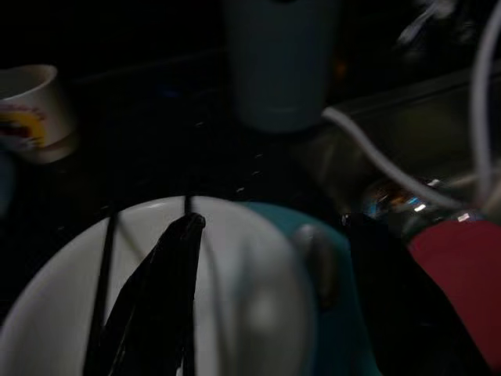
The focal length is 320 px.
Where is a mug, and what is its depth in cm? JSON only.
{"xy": [30, 113], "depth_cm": 31.8}
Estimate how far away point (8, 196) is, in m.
0.303
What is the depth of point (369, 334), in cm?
8.2
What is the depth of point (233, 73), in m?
0.367
